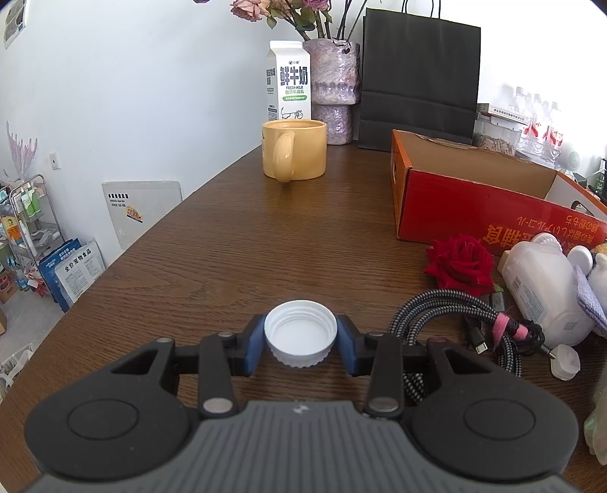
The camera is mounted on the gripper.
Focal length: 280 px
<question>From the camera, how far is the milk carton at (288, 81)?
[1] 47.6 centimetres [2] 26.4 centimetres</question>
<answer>1</answer>
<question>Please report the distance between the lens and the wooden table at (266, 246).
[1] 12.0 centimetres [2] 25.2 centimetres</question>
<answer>2</answer>
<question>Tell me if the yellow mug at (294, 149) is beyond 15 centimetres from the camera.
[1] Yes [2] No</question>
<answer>1</answer>
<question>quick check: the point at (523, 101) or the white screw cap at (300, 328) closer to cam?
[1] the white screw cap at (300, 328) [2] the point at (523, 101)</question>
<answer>1</answer>
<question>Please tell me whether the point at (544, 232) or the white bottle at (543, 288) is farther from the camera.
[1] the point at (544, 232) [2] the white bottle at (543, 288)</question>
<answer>1</answer>
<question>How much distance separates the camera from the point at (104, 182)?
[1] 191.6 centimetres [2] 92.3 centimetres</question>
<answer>2</answer>
